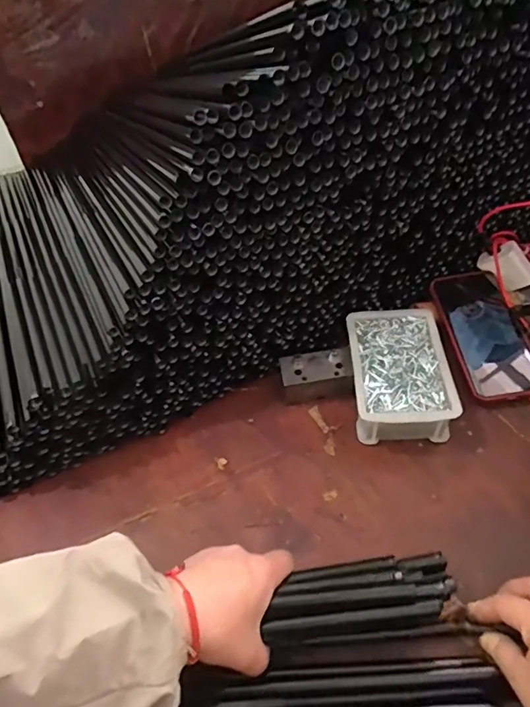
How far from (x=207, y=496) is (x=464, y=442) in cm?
26.2

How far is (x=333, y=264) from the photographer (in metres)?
0.531

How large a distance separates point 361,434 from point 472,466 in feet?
0.362

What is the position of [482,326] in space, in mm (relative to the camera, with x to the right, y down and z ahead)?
(423, -52, 968)

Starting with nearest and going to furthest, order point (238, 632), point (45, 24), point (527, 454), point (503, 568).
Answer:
point (238, 632) → point (503, 568) → point (527, 454) → point (45, 24)

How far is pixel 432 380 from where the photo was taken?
496mm

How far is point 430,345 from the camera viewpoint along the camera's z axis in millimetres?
525

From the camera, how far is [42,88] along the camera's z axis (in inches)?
30.01

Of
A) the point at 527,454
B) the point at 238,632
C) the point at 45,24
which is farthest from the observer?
the point at 45,24

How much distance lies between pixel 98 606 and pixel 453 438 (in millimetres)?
364

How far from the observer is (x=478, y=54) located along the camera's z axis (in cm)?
46.4

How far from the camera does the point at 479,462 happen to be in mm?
488

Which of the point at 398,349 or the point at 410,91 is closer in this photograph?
the point at 410,91

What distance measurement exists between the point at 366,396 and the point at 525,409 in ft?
0.571

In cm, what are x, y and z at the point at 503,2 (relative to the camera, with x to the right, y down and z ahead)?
(21.4, -31.4, 44.5)

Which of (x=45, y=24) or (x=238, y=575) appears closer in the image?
(x=238, y=575)

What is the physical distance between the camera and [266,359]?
552 millimetres

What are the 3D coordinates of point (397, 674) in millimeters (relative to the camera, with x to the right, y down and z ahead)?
(99, 239, 371)

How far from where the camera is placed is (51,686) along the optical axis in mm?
269

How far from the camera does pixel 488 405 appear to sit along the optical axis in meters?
0.523

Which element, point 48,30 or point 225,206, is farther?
point 48,30

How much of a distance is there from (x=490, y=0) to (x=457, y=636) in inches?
21.16

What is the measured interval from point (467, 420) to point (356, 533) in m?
0.171
